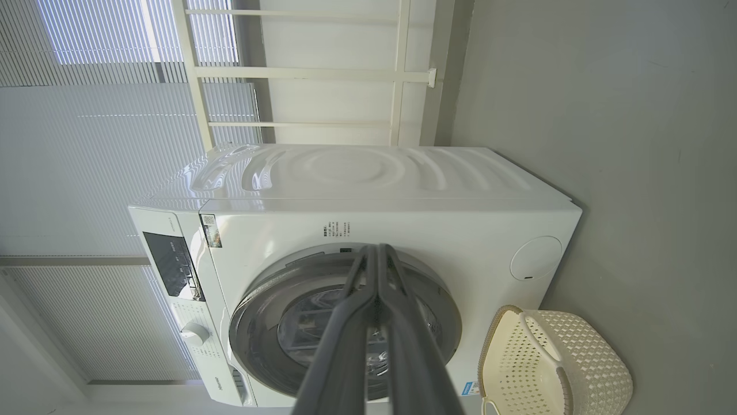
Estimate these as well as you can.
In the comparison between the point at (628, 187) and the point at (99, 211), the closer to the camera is the point at (628, 187).
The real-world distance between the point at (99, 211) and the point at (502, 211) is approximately 1716 millimetres.
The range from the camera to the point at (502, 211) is 478 millimetres.
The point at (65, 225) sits 1331 millimetres from the camera.
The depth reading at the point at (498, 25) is 822 millimetres.
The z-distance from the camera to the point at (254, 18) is 966 millimetres.
